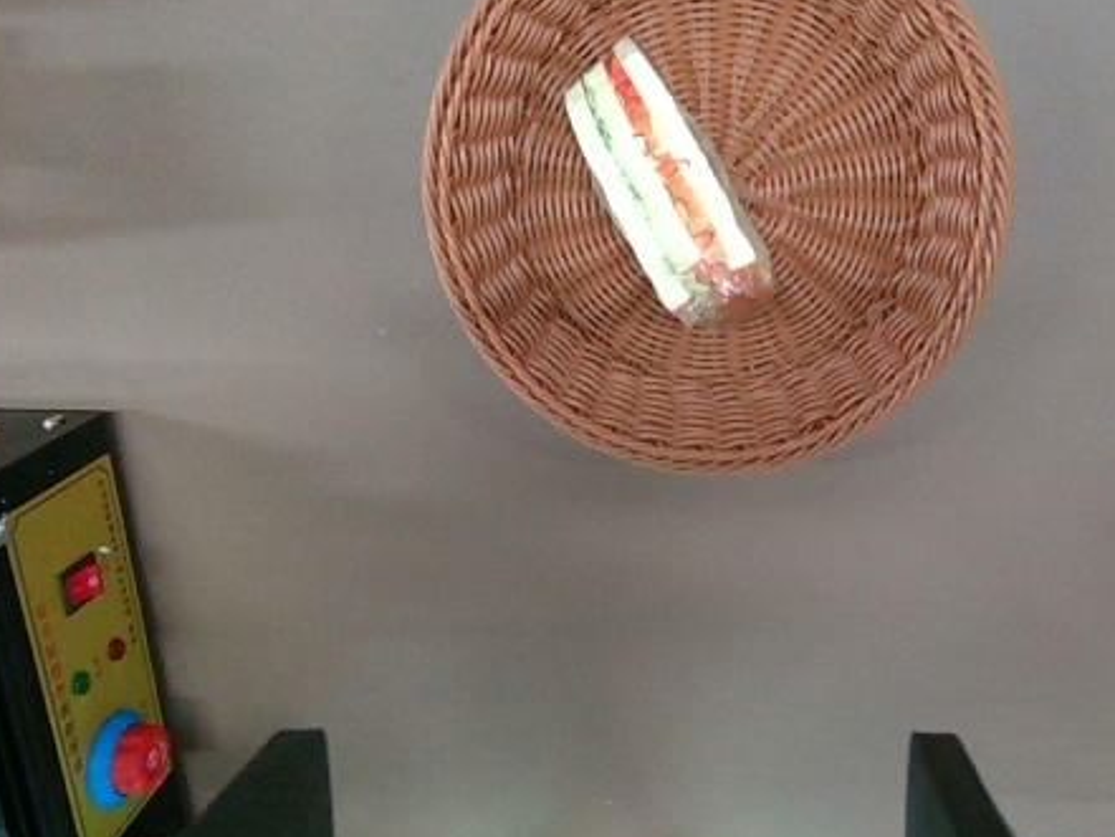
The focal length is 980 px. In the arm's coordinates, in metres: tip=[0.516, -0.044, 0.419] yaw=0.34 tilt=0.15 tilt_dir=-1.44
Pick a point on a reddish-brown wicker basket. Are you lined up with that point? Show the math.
Reddish-brown wicker basket: at (825, 54)
Going straight down, the gripper lands at: (695, 299)
Gap right in the image ≈ 0.069 m
Gap up in the image ≈ 0.129 m
Image right, in the arm's axes = (cos(yaw), sin(yaw)) = (cos(0.34), sin(0.34)) = (0.943, 0.333)
Image up, in the arm's axes = (-sin(yaw), cos(yaw)) = (-0.333, 0.943)
Move = gap right × image right + gap up × image up = 0.069 × (0.943, 0.333) + 0.129 × (-0.333, 0.943) = (0.022, 0.145) m
New position = tip + move = (0.516, -0.044) + (0.022, 0.145) = (0.538, 0.101) m
Length of the move = √(0.022² + 0.145²) = 0.147 m
Lined up (within 0.02 m)? 0.147 ≥ 0.02, so no
